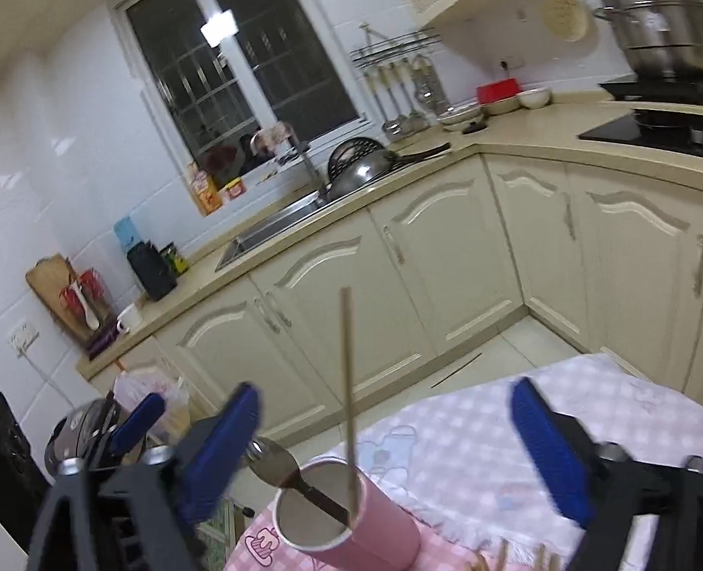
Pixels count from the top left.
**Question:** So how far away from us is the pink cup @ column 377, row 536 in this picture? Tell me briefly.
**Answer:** Estimated at 19 cm.

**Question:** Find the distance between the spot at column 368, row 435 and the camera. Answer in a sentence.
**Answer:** I'd estimate 38 cm.

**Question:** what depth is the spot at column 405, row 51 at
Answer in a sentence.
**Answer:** It's about 135 cm away.

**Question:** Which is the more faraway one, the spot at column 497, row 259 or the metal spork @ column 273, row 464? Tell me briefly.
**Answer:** Probably the spot at column 497, row 259.

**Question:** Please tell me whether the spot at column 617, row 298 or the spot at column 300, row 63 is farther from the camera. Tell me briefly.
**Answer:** The spot at column 300, row 63, by depth.

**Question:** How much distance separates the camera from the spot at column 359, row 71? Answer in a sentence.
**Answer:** It's about 139 cm away.

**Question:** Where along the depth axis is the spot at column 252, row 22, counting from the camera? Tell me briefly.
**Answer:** Maybe 127 cm.

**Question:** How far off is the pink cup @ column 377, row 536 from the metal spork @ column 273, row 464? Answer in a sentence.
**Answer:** That's roughly 10 cm.

